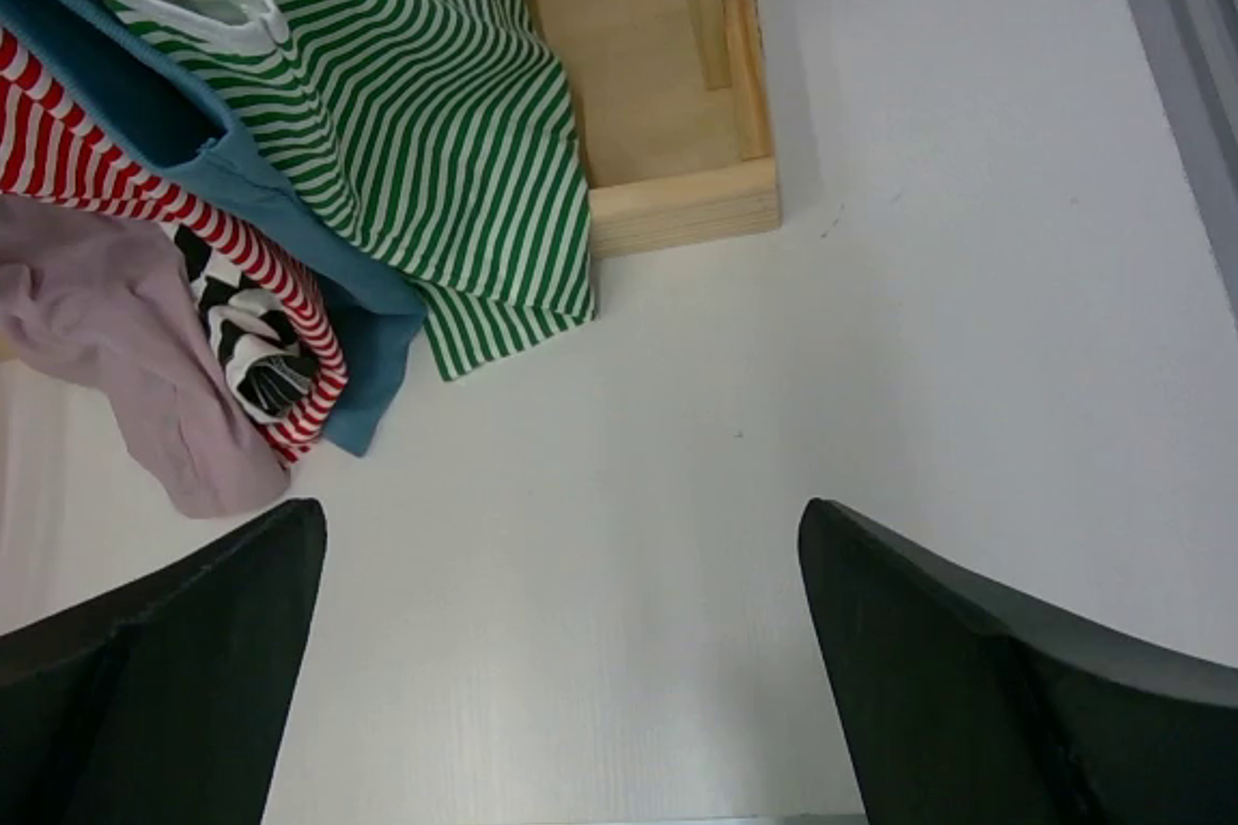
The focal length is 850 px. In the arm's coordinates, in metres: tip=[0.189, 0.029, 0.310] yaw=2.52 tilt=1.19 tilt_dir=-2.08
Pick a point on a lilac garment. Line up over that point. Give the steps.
Lilac garment: at (89, 298)
Spot straight below the gripper: (733, 619)
Gap right in the image: about -0.347 m
Gap up in the image: about 0.184 m
Image right, in the arm's axes = (cos(yaw), sin(yaw)) = (cos(2.52), sin(2.52)) = (-0.813, 0.582)
Image up, in the arm's axes = (-sin(yaw), cos(yaw)) = (-0.582, -0.813)
Move = gap right * image right + gap up * image up = -0.347 * (-0.813, 0.582) + 0.184 * (-0.582, -0.813) = (0.175, -0.352) m
Goal = tip + move = (0.189, 0.029) + (0.175, -0.352) = (0.364, -0.323) m
Length of the move = sqrt(0.175^2 + (-0.352)^2) = 0.393 m
Lined up to begin with (within 0.02 m)? 0.393 >= 0.02, so no
